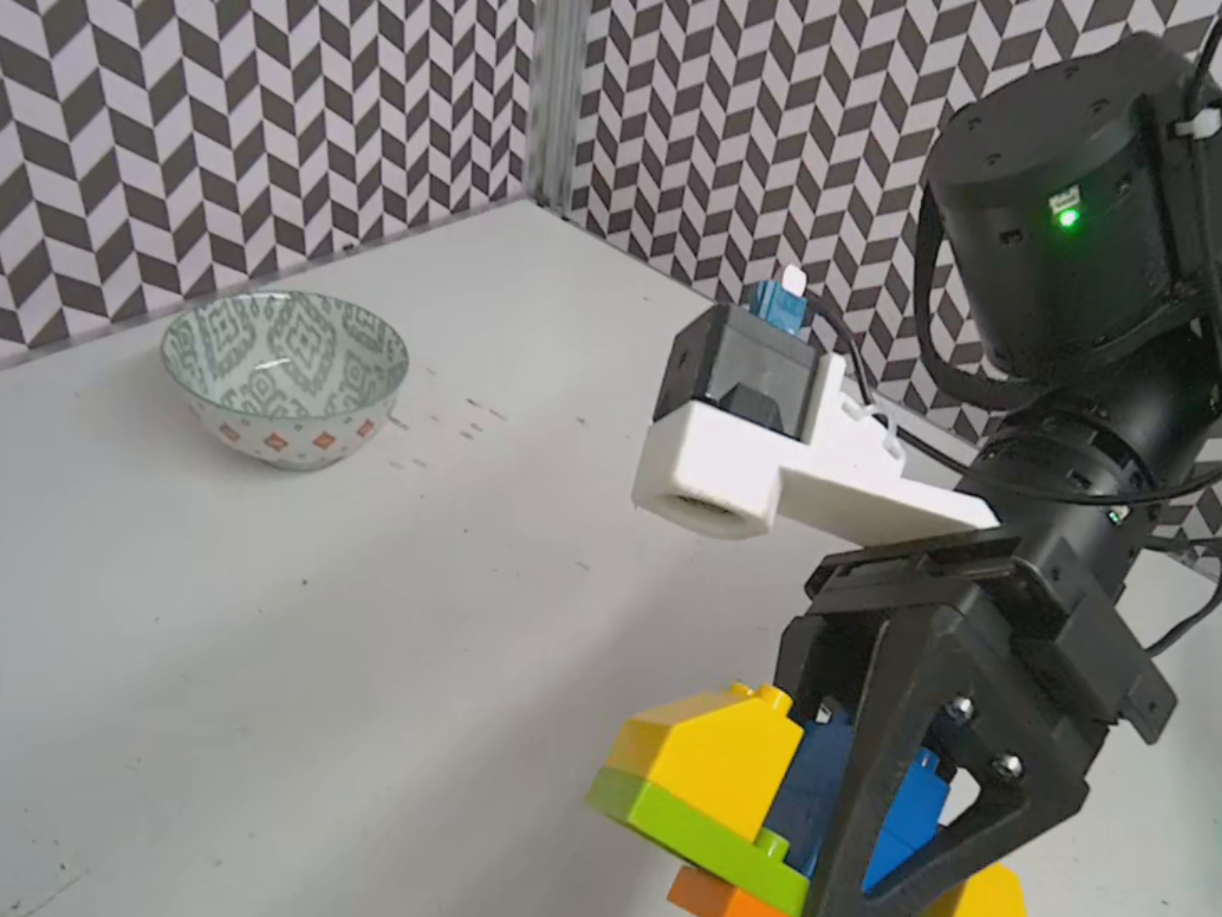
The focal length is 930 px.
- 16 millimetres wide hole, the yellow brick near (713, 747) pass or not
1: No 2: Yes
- 1
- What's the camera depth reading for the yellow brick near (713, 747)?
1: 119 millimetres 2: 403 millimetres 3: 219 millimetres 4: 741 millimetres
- 3
